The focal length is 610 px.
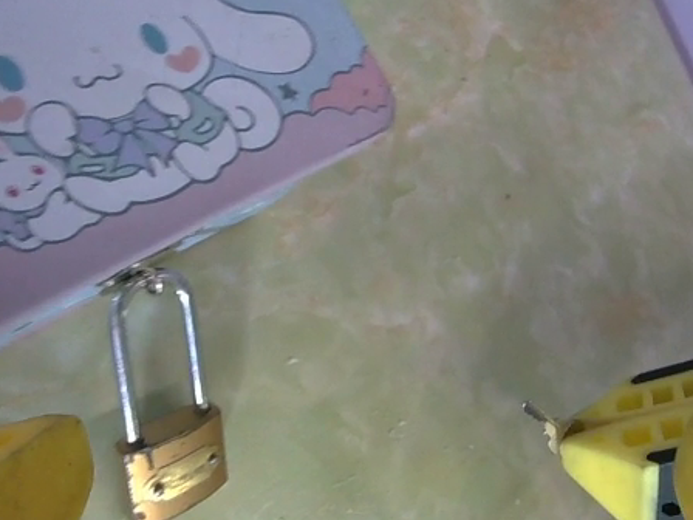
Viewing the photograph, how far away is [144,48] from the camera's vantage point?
14.4cm

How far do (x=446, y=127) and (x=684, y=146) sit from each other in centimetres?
29.0

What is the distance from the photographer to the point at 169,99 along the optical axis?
145 mm

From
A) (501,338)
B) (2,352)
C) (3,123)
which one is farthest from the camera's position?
(501,338)

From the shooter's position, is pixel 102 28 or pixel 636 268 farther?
pixel 636 268

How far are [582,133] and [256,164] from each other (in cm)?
31.1

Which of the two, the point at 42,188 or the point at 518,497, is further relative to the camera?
the point at 518,497

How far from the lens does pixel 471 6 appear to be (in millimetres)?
366

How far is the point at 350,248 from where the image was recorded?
26.0 centimetres

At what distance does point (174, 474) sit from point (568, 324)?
23.1cm

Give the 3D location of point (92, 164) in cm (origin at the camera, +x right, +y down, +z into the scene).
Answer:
(-5.4, -2.0, 13.0)

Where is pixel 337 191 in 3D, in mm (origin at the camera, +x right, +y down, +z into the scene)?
(-4, -30, 264)

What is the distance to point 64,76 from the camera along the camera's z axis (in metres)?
0.131

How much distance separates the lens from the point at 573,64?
16.56 inches

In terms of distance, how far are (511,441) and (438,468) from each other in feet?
0.153

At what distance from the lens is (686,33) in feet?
1.956

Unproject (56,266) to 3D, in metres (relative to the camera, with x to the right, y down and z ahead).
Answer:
(-0.057, 0.001, 0.121)

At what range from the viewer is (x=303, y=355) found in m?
0.233

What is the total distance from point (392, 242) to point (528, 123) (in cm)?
15.0

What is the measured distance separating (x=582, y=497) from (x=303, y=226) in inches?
7.59

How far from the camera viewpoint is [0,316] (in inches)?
4.49

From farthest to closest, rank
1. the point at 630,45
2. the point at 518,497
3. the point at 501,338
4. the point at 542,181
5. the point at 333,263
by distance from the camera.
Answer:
the point at 630,45 → the point at 542,181 → the point at 501,338 → the point at 518,497 → the point at 333,263

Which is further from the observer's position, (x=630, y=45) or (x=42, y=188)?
(x=630, y=45)
